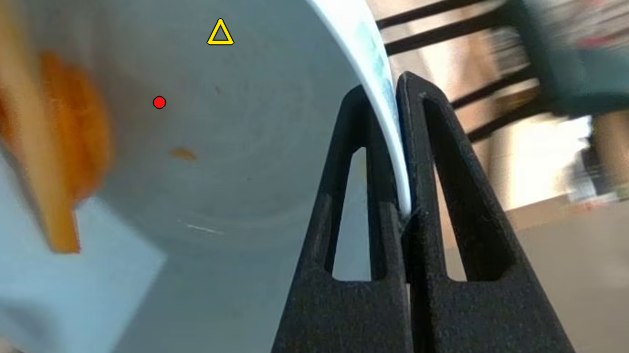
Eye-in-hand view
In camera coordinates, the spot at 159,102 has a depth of 18.5 cm.
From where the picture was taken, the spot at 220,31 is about 16.6 cm away.
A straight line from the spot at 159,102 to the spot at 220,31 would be 3.4 cm long.
